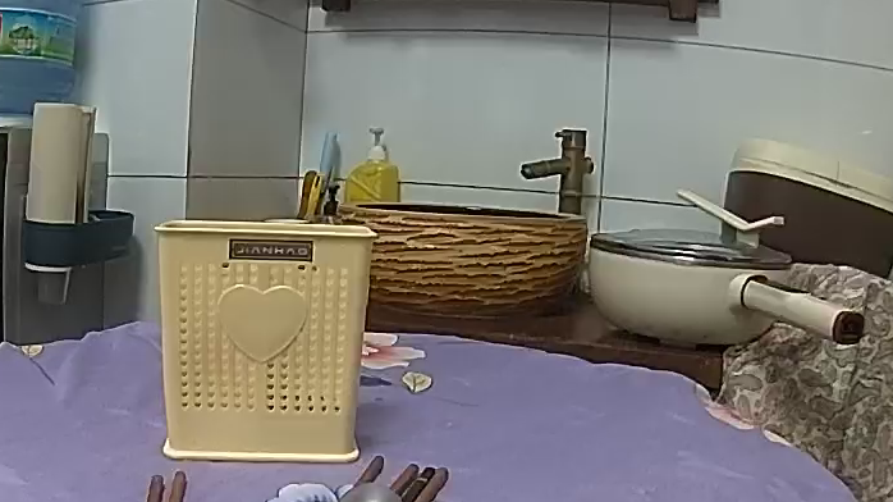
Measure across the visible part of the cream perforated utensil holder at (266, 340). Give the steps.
Actual size ≈ 12.8 cm
Edges: (163, 338), (360, 344)
Apparent size = sqrt((360 - 163)^2 + (344 - 338)^2) = 197 px
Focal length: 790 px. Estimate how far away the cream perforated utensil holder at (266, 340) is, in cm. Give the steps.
Distance = focal length * actual size / apparent size = 790 * 12.8 / 197 = 51.3 cm
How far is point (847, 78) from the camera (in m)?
1.205
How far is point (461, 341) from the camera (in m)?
0.902
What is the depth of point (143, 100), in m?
1.153
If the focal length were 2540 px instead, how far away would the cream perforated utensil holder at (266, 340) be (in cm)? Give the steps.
Distance = focal length * actual size / apparent size = 2540 * 12.8 / 197 = 165.0 cm
